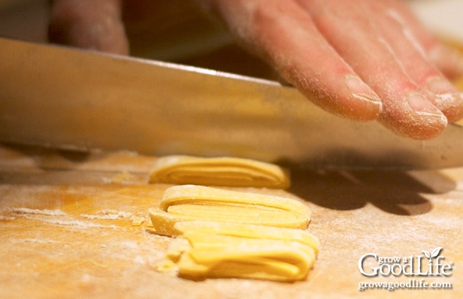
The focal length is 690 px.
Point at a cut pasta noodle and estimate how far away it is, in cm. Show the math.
Location: (226, 209)
Edges: (150, 209), (309, 210)
Size in the image = √((309 − 150)² + (210 − 209)²) = 159 px
Actual size ≈ 4.7 cm
Depth = focal length × actual size / size in the image = 690 × 4.7 / 159 = 20.4 cm
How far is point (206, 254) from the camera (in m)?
0.182
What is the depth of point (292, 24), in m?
0.221
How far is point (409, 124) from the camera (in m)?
0.198
